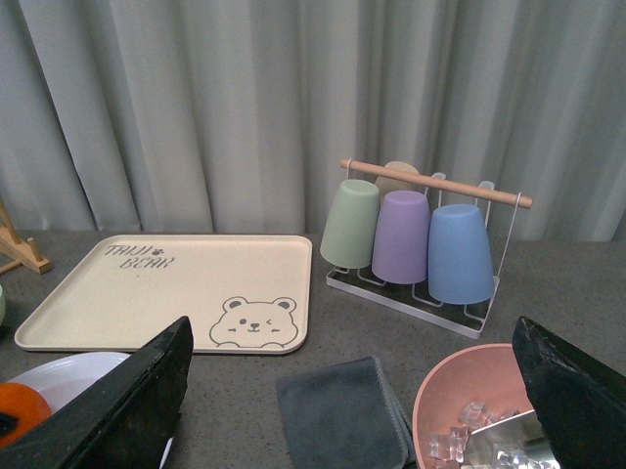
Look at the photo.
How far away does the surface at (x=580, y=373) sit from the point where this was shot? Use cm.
Roughly 7.7 centimetres
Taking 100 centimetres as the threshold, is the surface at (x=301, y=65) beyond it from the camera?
No
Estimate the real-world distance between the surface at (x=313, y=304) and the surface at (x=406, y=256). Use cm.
Roughly 15.5 centimetres
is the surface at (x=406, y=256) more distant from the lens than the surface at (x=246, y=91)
No
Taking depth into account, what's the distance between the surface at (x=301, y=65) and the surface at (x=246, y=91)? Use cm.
Roughly 9.8 centimetres
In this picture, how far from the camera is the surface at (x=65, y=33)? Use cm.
Roughly 56.3 centimetres
